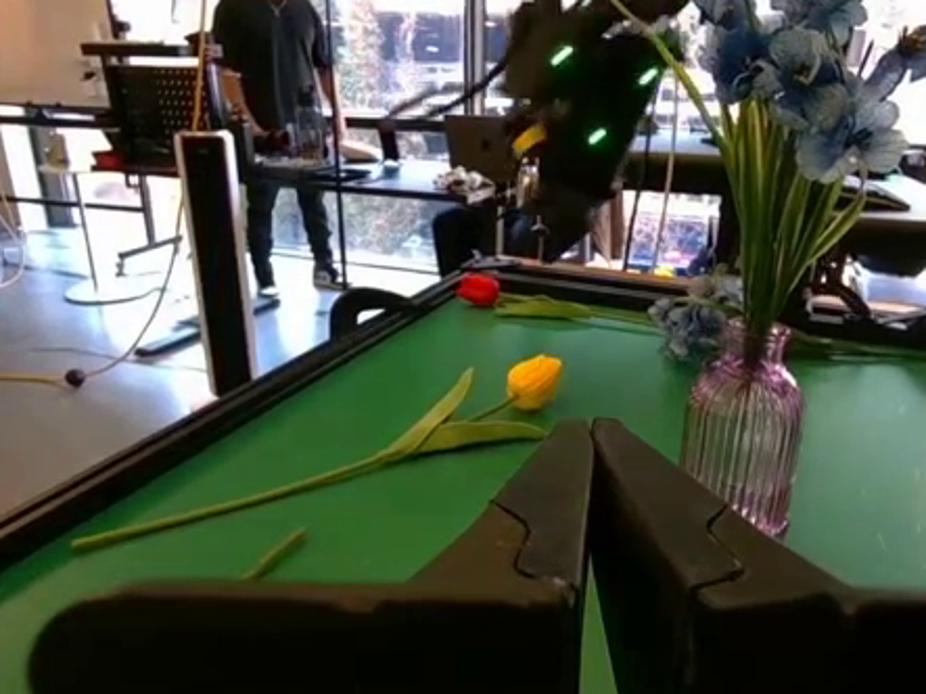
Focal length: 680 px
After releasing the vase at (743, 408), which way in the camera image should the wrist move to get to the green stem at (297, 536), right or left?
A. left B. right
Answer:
A
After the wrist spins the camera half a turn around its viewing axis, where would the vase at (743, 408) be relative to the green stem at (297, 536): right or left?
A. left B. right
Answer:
A
